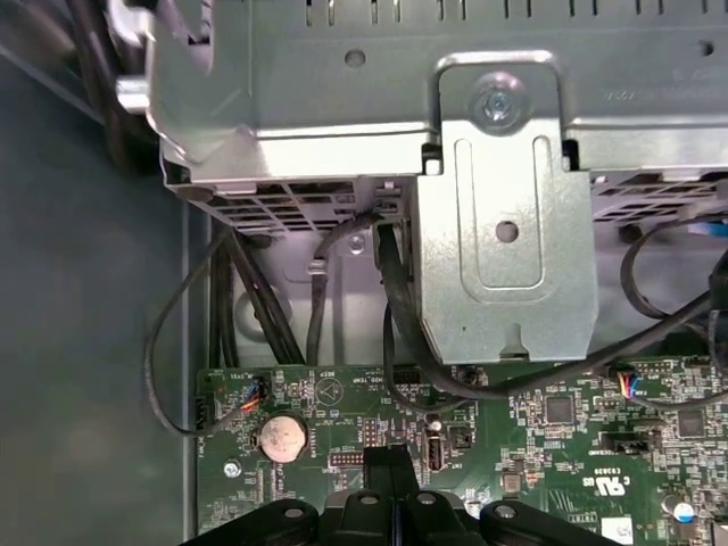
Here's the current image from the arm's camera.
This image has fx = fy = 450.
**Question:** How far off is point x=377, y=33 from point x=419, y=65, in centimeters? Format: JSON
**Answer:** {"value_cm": 1.6}

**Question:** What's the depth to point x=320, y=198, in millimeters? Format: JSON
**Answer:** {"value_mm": 154}

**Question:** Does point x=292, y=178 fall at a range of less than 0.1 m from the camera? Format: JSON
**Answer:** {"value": false}

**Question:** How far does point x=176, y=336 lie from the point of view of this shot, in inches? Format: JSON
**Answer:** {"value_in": 7.5}

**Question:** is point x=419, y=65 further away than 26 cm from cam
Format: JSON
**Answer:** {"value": false}

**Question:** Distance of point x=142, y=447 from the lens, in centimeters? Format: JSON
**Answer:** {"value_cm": 16.1}

